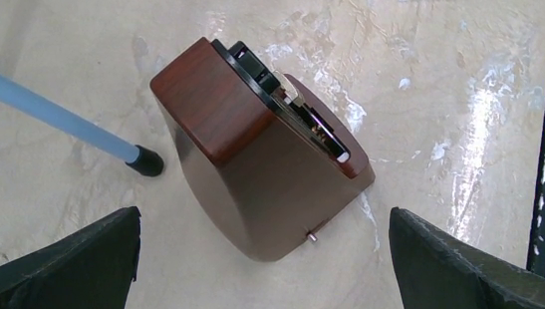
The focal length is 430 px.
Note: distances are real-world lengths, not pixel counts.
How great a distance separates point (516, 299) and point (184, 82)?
0.105m

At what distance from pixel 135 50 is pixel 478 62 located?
0.283m

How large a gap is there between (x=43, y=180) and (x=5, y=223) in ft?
0.141

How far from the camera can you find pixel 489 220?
0.305 metres

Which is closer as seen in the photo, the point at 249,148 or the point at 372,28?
the point at 249,148

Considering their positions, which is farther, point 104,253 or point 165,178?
point 165,178

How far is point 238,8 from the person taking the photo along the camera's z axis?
365 mm

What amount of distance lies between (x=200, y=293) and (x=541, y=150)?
0.274 meters

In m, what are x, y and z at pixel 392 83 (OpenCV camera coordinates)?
(0.095, -0.057, 0.336)

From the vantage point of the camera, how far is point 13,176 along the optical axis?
0.350 metres

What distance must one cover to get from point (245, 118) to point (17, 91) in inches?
6.94

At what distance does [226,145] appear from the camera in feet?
0.428

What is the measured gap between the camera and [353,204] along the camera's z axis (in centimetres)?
31.7

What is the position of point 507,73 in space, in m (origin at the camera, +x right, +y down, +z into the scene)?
(0.185, -0.064, 0.328)

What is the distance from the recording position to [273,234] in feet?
0.775

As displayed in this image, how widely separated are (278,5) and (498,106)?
0.195 meters

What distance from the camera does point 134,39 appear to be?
368 millimetres

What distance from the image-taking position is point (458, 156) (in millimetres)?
317

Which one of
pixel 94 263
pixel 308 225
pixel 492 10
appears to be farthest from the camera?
pixel 492 10

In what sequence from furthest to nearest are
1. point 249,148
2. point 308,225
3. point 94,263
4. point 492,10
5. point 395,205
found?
point 492,10, point 395,205, point 308,225, point 249,148, point 94,263

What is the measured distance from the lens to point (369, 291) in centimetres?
30.3

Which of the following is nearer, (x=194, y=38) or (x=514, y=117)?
(x=514, y=117)

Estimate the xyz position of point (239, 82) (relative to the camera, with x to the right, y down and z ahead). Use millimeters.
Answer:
(-10, -22, 131)
